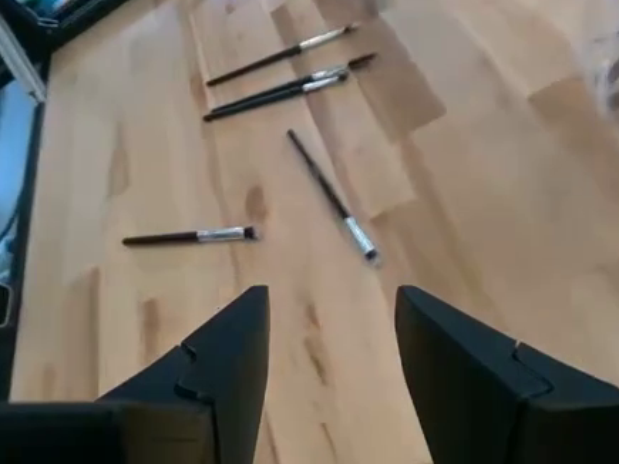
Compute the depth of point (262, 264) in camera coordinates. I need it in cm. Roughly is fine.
~32 centimetres.

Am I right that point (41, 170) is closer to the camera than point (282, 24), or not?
No.

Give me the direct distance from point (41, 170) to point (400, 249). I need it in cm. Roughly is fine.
~43 centimetres.

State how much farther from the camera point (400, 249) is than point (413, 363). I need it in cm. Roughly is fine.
~19 centimetres.

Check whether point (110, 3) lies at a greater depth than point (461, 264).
Yes.

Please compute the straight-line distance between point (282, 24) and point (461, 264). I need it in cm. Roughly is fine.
~30 centimetres.

